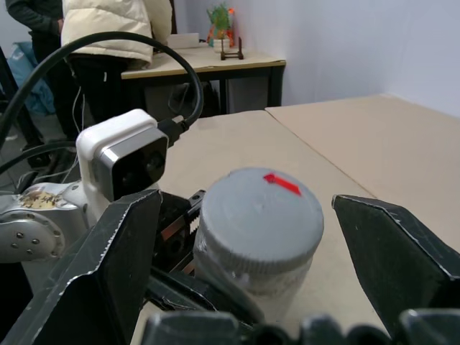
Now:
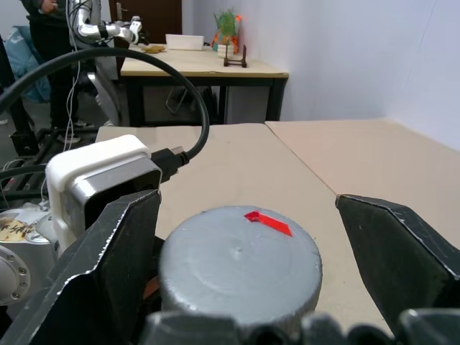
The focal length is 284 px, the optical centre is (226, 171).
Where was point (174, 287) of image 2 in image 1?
moved
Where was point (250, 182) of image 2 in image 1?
[254, 163]
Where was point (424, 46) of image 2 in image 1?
[416, 17]
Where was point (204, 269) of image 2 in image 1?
moved
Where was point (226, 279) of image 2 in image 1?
moved
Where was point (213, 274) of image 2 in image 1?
moved
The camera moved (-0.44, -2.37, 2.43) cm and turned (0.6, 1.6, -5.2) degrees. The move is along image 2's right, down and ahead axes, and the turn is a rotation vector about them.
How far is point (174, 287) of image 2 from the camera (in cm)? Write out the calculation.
Same point in image 1: it moved, so can't triangulate
Depth by eye ≈ 6.8 cm
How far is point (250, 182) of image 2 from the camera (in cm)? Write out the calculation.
Same point in image 1: (254, 163)
Lens distortion: small
Corrected for the turn = (254, 163) rotated by (-0.6, -1.6, 5.2) degrees = (246, 168)
Parallax in y = 168 - 182 = -14 px
Pixels from centre = 168 - 171 = -3 px
Depth = (focal length * move down - pixels from centre * move ahead) / parallax = (284 * (-2.37) - (-3) * 2.43) / (-14) = (-673.08 - (-7.29)) / (-14) = -665.79 / (-14) = 47.6 cm
